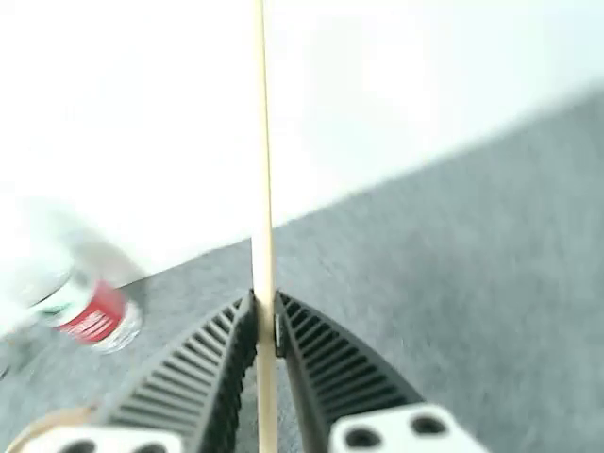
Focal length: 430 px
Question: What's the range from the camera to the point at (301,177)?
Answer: 45.4 centimeters

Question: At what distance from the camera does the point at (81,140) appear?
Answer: 36.1 centimeters

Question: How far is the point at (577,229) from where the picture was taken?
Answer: 40.6 centimeters

